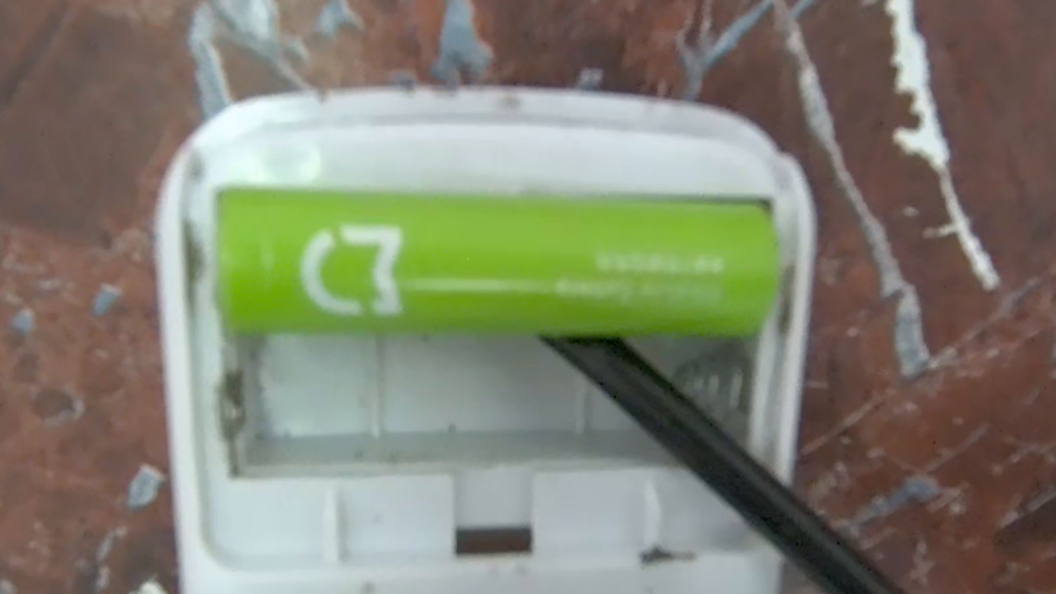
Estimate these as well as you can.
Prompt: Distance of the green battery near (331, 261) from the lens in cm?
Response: 6.6

